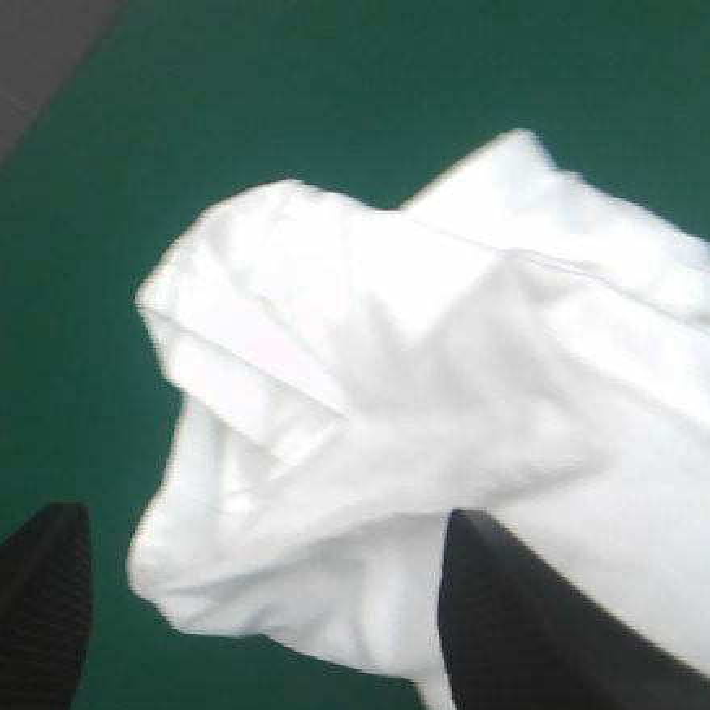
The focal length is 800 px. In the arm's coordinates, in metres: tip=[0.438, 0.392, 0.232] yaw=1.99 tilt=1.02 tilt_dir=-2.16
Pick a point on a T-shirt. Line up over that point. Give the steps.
T-shirt: pixel (421, 441)
Going straight down, the gripper lands at: (601, 649)
Gap right in the image ≈ -0.012 m
Gap up in the image ≈ 0.042 m
Image right, in the arm's axes = (cos(yaw), sin(yaw)) = (cos(1.99), sin(1.99)) = (-0.407, 0.913)
Image up, in the arm's axes = (-sin(yaw), cos(yaw)) = (-0.913, -0.407)
Move = gap right × image right + gap up × image up = -0.012 × (-0.407, 0.913) + 0.042 × (-0.913, -0.407) = (-0.033, -0.028) m
Target = tip + move = (0.438, 0.392) + (-0.033, -0.028) = (0.405, 0.364) m
Distance to move = √((-0.033)² + (-0.028)²) = 0.043 m
Lined up already (within 0.02 m)? 0.043 ≥ 0.02, so no
